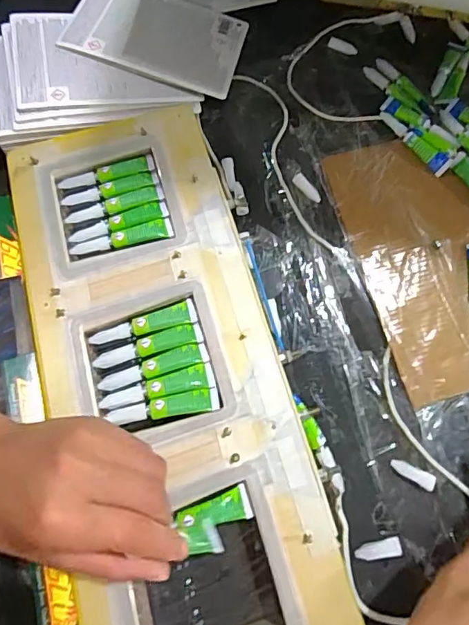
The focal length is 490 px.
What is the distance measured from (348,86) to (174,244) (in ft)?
0.81

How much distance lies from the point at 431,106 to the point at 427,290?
0.18 m

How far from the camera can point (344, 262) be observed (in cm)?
42.8

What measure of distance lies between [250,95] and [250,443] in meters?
0.32

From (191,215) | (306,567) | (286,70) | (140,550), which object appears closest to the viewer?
(140,550)

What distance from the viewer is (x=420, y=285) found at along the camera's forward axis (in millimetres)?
421

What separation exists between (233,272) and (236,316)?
0.04 metres

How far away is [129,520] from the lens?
11.10 inches

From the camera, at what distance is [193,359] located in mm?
388

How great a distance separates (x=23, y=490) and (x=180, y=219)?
213mm

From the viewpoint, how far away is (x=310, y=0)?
1.546 ft

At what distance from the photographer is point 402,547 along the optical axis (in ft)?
1.30

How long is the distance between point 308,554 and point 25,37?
0.48 meters

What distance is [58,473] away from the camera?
0.894 feet

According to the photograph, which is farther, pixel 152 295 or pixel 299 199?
pixel 299 199

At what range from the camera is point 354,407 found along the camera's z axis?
1.359 ft

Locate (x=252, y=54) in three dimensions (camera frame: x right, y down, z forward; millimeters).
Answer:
(19, -271, 462)

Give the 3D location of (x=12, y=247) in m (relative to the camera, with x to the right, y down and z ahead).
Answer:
(-0.177, -0.057, 0.397)

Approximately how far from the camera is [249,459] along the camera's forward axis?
0.37m

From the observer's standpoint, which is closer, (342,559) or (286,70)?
(342,559)

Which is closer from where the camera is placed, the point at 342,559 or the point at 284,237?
the point at 342,559

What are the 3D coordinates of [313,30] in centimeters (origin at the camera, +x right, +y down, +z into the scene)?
(8.4, -30.1, 46.1)

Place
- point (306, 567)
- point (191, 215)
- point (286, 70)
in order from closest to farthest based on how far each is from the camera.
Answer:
point (306, 567) → point (191, 215) → point (286, 70)
